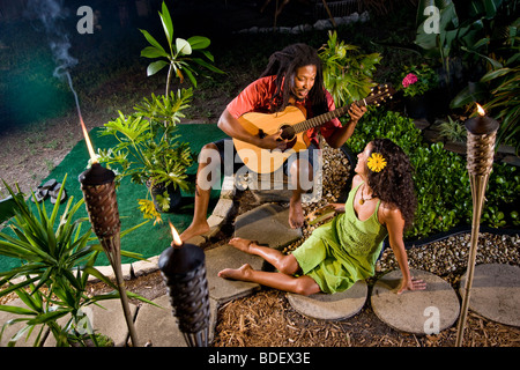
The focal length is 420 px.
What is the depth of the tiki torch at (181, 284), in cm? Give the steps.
Endpoints: (174, 225), (187, 345)
Real span ≈ 36.6 cm
Span in pixels = √((187 − 174)² + (345 − 225)²) = 121 px
Depth = focal length × real span / span in pixels = 420 × 36.6 / 121 = 127.0 cm
